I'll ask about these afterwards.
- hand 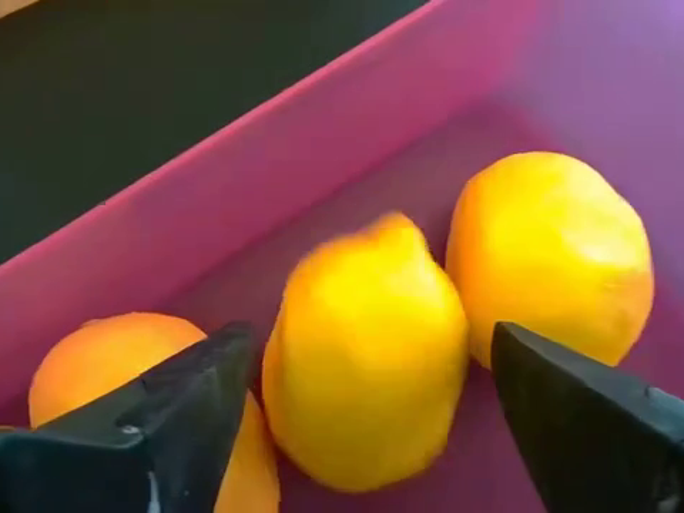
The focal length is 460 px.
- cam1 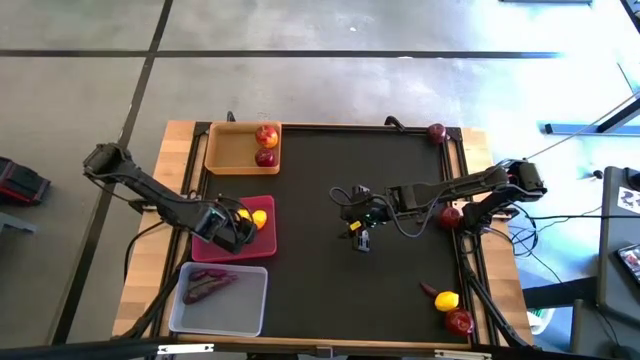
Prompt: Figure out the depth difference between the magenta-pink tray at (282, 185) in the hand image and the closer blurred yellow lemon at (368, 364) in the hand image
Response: Around 36 mm.

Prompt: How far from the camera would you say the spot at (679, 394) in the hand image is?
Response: Around 165 mm.

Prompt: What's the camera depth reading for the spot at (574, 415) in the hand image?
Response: Around 76 mm.

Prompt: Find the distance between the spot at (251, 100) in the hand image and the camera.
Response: Around 177 mm.

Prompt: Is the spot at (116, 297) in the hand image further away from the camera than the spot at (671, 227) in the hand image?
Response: No.

